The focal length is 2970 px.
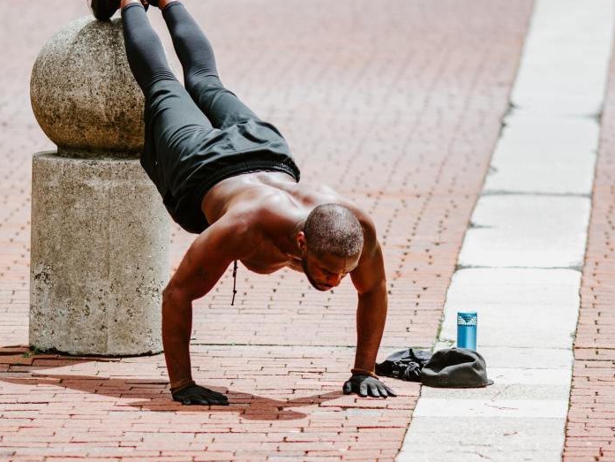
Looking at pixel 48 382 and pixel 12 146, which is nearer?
pixel 48 382

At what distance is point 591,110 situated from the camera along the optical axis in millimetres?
28667

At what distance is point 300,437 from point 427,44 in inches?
914

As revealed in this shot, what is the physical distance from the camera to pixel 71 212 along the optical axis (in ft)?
48.7

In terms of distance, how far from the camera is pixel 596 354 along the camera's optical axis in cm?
1487

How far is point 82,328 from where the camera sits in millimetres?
14990

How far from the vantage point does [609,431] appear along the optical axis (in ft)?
40.8

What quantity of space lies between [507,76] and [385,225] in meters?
11.1

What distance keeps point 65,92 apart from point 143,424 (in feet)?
8.41

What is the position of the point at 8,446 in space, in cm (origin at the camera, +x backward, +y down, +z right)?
(-1202, 87, -121)

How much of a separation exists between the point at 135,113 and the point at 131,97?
0.09 metres

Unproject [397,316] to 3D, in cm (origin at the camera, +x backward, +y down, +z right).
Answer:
(-1658, 48, 50)

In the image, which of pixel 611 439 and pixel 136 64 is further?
pixel 136 64

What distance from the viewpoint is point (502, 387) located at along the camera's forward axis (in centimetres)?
1384

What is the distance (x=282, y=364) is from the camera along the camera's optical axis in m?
14.7

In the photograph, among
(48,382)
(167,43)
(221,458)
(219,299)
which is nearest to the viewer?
(221,458)

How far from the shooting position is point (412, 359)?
14334 millimetres

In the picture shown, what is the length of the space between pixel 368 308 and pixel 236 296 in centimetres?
420

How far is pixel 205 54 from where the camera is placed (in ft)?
51.7

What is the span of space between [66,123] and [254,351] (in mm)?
1541

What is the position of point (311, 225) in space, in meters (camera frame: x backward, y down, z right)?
(-12.09, -0.02, 0.02)

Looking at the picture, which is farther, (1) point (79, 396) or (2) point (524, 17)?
(2) point (524, 17)

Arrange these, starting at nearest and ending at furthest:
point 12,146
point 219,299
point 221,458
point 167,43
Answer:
1. point 221,458
2. point 219,299
3. point 12,146
4. point 167,43
